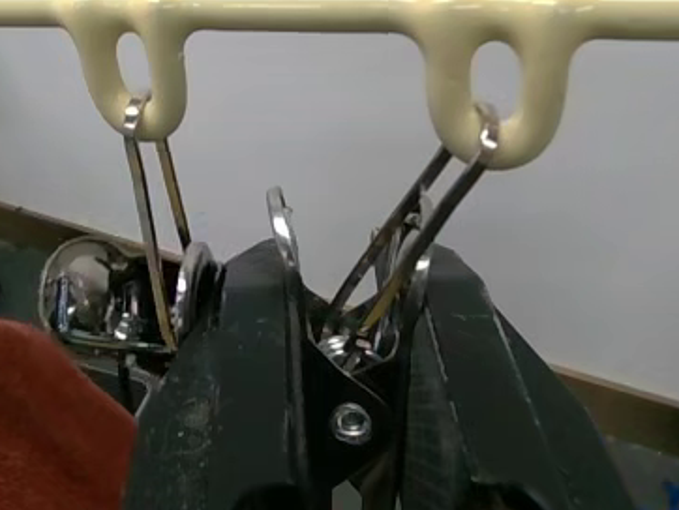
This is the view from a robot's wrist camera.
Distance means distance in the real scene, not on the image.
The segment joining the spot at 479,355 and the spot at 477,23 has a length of 3.4 cm.
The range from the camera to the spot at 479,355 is 7.5 cm.
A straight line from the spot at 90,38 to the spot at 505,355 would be 6.0 cm long.
